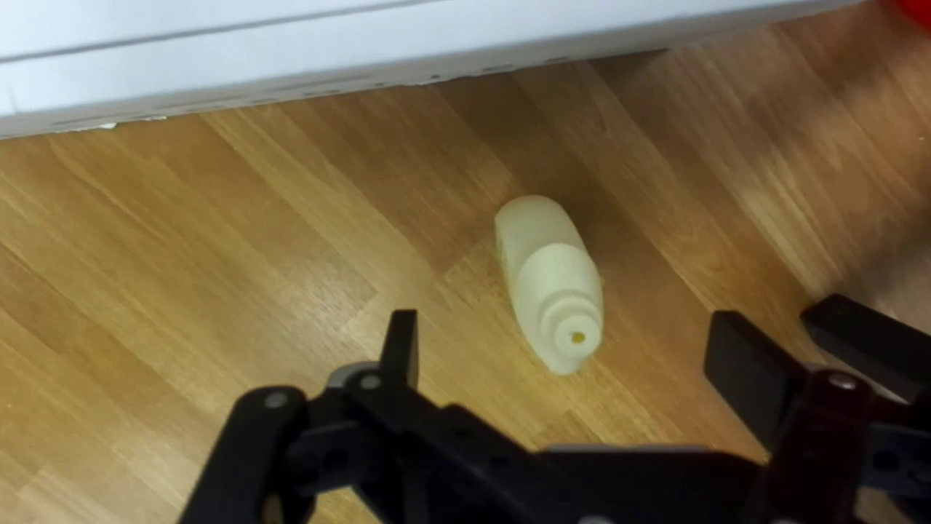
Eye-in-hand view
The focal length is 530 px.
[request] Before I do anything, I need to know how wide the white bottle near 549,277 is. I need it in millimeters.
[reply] 29
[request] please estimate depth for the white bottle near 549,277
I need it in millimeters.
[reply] 158
